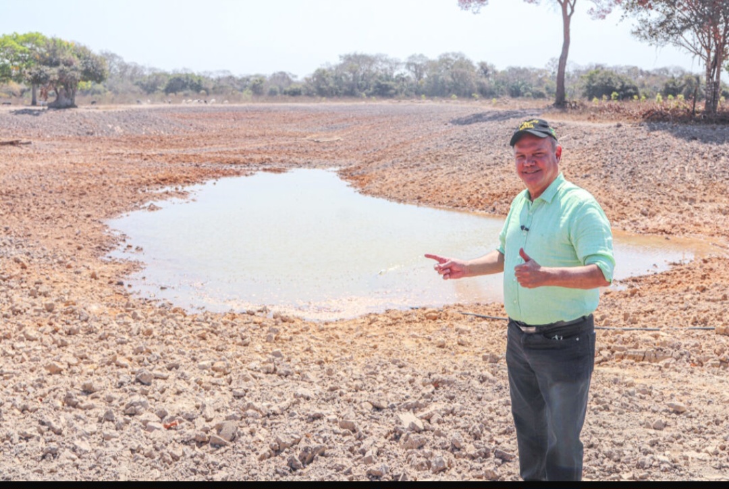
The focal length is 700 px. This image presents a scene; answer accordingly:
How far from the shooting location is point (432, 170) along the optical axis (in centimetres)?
1808

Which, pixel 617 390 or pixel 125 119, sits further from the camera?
pixel 125 119

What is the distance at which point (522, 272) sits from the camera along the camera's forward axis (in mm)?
2727

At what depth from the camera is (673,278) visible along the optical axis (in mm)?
9000

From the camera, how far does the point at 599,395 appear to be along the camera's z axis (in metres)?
4.72

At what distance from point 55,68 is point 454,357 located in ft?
118

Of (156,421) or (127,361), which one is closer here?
(156,421)

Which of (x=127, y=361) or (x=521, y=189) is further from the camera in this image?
(x=521, y=189)

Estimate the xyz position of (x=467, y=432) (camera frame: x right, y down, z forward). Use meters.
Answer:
(0.63, 1.15, 4.28)

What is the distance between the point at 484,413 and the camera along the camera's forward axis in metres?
4.52

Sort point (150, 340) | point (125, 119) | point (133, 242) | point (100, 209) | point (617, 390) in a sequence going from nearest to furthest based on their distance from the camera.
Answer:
point (617, 390) < point (150, 340) < point (133, 242) < point (100, 209) < point (125, 119)

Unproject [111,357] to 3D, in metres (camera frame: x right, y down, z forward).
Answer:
(-1.98, 0.88, 5.49)

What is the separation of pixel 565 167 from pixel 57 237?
10849 mm

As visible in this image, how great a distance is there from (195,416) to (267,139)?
2372cm

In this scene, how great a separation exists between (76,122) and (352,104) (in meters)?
22.3

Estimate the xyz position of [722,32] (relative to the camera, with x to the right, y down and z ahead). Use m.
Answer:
(10.71, -6.36, 21.06)

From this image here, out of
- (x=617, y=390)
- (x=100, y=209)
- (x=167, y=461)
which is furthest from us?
(x=100, y=209)

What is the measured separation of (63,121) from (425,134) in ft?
52.0

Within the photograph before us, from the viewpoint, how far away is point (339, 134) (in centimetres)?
2922

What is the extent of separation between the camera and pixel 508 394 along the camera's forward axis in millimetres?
4828

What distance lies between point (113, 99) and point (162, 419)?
161ft

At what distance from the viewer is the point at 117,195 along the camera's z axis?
15.4 m

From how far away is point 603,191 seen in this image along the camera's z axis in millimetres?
14430
